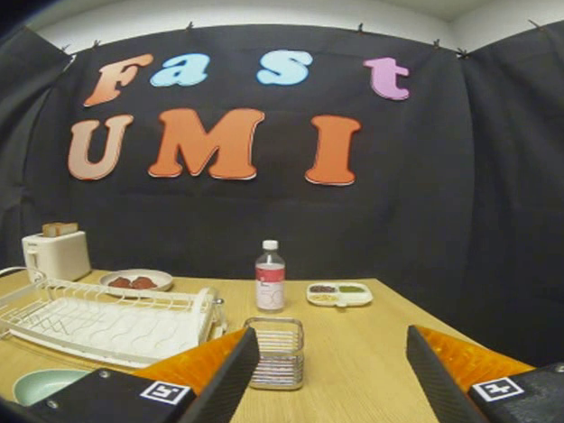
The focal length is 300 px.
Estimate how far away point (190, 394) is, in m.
0.07
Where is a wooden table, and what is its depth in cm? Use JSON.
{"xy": [352, 418], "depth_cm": 27.0}
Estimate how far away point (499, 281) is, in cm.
82.1
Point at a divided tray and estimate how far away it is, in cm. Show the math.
Position in the image: (339, 292)
Edges: (306, 295), (372, 295)
Apparent size = 372 - 306 = 66 px
Real size ≈ 16.3 cm
Depth = focal length · real size / apparent size = 300 · 16.3 / 66 = 74.1 cm
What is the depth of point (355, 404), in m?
0.30
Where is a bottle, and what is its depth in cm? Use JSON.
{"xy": [271, 277], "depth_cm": 57.7}
